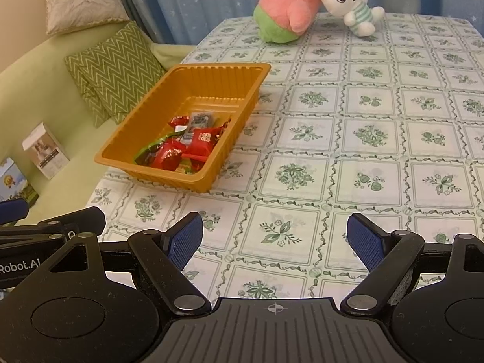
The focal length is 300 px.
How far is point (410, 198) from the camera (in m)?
0.345
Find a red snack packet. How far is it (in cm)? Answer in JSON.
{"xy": [167, 157], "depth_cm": 42.4}
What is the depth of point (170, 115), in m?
0.549
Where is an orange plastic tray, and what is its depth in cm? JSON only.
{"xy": [222, 88], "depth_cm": 56.0}
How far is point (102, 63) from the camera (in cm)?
112.8
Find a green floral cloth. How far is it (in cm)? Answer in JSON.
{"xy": [408, 126], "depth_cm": 43.6}
